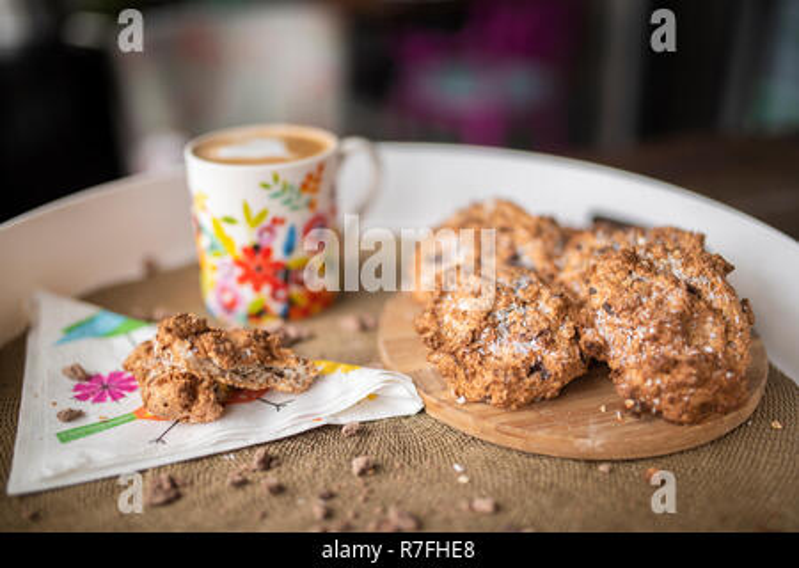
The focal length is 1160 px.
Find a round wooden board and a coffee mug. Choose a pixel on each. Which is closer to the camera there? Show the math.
Round wooden board: at (560, 414), depth ≈ 50.8 cm
Coffee mug: at (265, 215), depth ≈ 58.9 cm
Depths: 50.8 < 58.9
Closer: round wooden board
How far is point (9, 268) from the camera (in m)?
0.606
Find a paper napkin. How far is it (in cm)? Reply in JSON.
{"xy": [135, 428], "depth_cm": 51.0}
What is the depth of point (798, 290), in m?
0.556
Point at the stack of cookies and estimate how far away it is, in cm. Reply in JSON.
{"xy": [585, 315], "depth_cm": 51.8}
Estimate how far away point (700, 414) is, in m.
0.496
